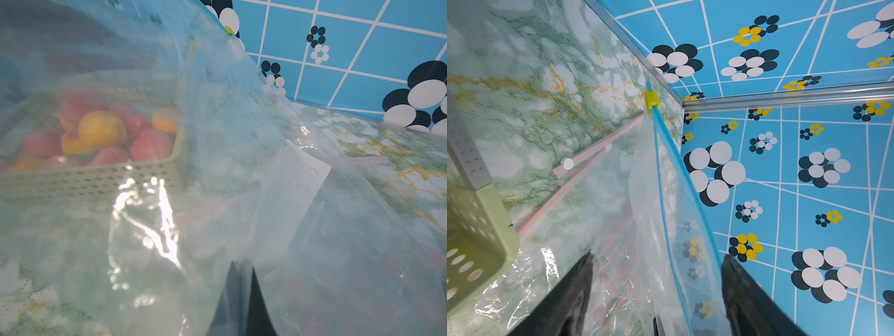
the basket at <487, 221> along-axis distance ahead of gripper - 0.045 m
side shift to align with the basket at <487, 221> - 0.127 m left
